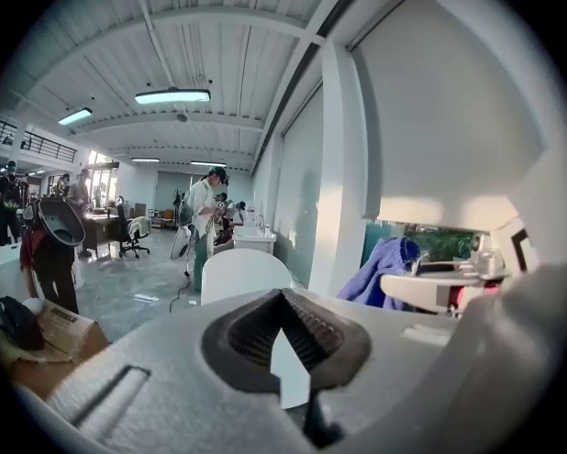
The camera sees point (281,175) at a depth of 2.28 m.
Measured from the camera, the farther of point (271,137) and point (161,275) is point (271,137).
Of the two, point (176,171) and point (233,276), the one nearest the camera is point (233,276).
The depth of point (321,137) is 1.17 m.
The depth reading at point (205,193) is 1.44 m.
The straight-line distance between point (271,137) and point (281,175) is 1.12 m.
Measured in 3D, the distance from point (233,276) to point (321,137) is 1.48 m.
